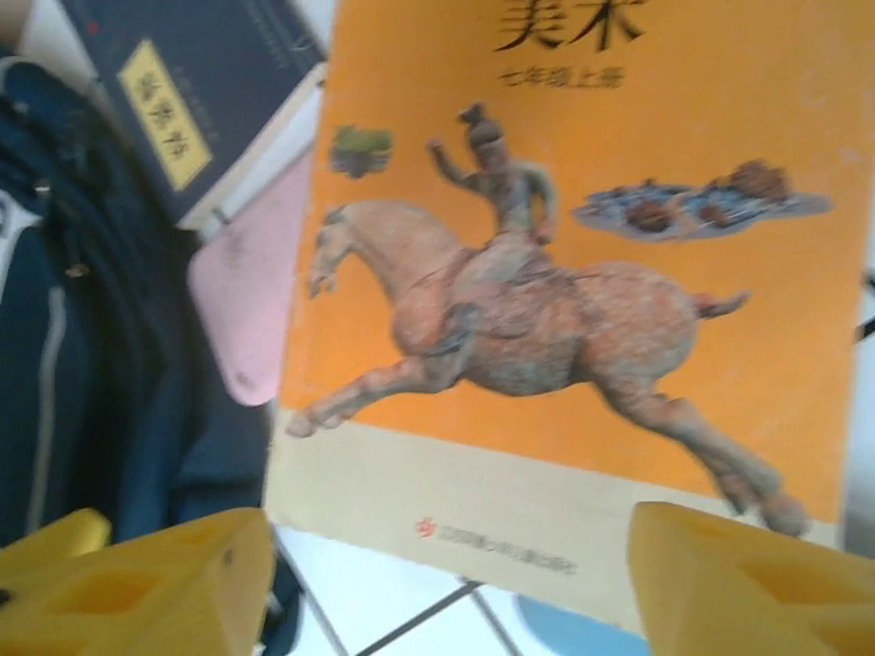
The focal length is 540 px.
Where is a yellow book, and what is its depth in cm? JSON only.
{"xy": [581, 253], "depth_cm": 18.7}
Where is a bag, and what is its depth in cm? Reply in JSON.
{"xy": [123, 424], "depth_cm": 27.6}
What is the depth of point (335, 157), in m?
0.214
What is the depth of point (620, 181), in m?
0.182
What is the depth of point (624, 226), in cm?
18.2
